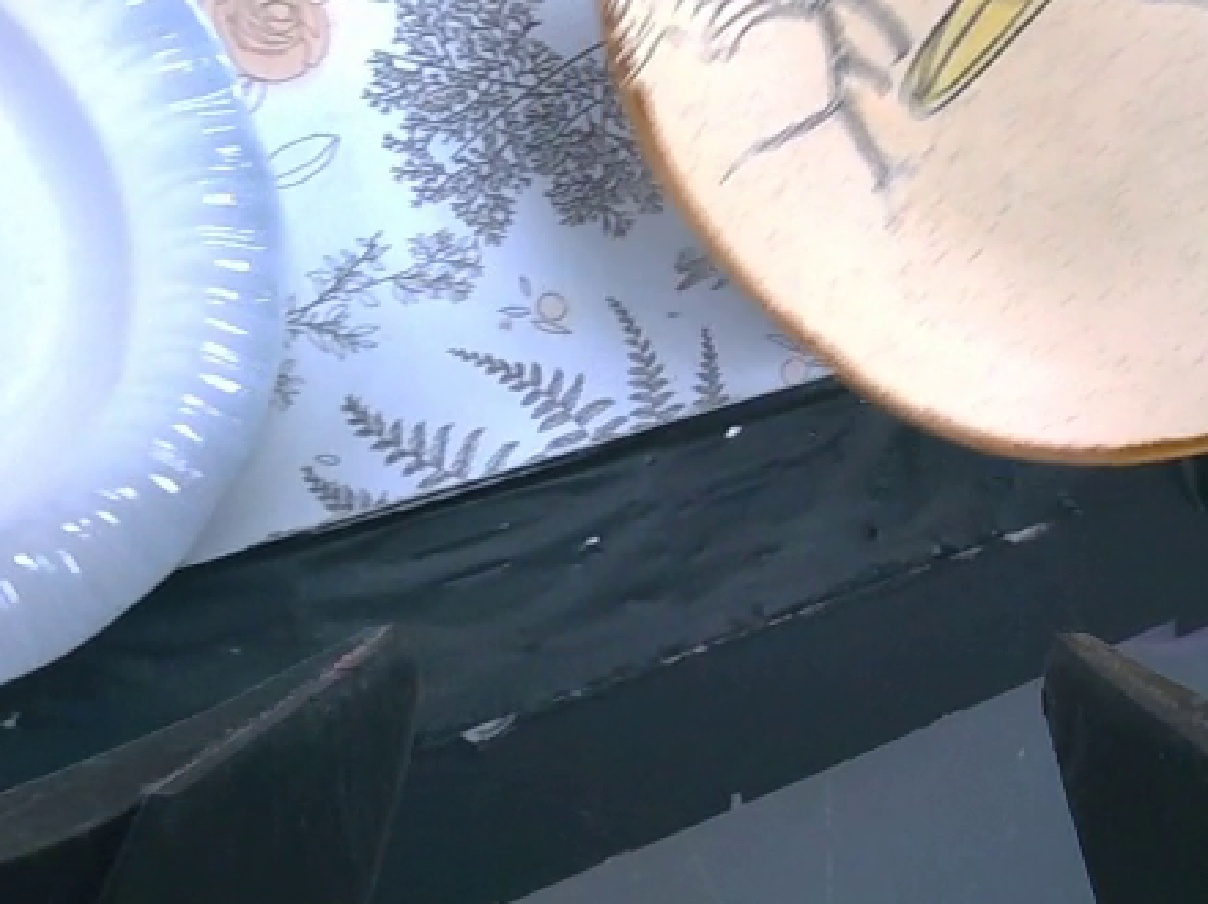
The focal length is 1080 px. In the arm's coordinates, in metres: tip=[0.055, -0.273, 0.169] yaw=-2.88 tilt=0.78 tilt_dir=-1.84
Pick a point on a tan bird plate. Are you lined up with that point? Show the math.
Tan bird plate: pixel (1118, 162)
Where the gripper would land if lowered vertically: (476, 484)
Offset right in the picture ≈ 0.097 m
Offset up in the picture ≈ 0.075 m
Picture right, in the arm's axes = (cos(yaw), sin(yaw)) = (cos(-2.88), sin(-2.88)) = (-0.966, -0.259)
Picture up, in the arm's axes = (-sin(yaw), cos(yaw)) = (0.259, -0.966)
Move = offset right × picture right + offset up × picture up = 0.097 × (-0.966, -0.259) + 0.075 × (0.259, -0.966) = (-0.074, -0.098) m
Target = tip + move = (0.055, -0.273) + (-0.074, -0.098) = (-0.019, -0.371) m
Length of the move = √((-0.074)² + (-0.098)²) = 0.123 m
Lined up (within 0.02 m)? 0.123 ≥ 0.02, so no
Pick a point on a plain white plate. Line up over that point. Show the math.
Plain white plate: pixel (83, 217)
Where the gripper would land if lowered vertically: (476, 484)
Offset right in the picture ≈ -0.081 m
Offset up in the picture ≈ 0.064 m
Picture right, in the arm's axes = (cos(yaw), sin(yaw)) = (cos(-2.88), sin(-2.88)) = (-0.966, -0.259)
Picture up, in the arm's axes = (-sin(yaw), cos(yaw)) = (0.259, -0.966)
Move = offset right × picture right + offset up × picture up = -0.081 × (-0.966, -0.259) + 0.064 × (0.259, -0.966) = (0.095, -0.041) m
Target = tip + move = (0.055, -0.273) + (0.095, -0.041) = (0.150, -0.314) m
Length of the move = √(0.095² + (-0.041)²) = 0.103 m
Lined up already (within 0.02 m)? 0.103 ≥ 0.02, so no
